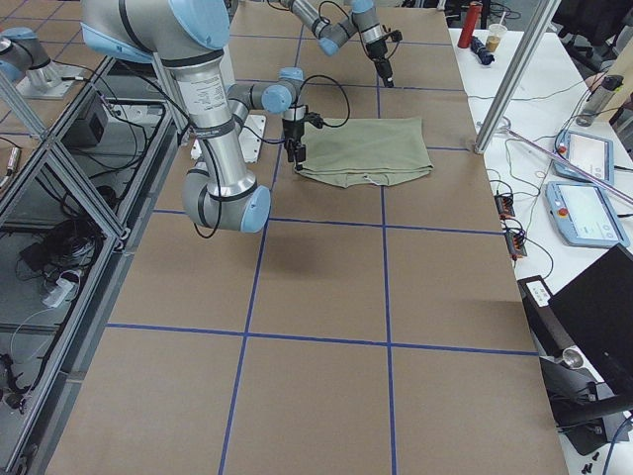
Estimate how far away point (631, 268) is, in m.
0.767
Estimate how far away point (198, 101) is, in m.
0.695
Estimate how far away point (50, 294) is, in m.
1.844
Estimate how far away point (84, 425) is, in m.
0.890
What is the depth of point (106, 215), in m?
2.003
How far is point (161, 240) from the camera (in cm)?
119.8
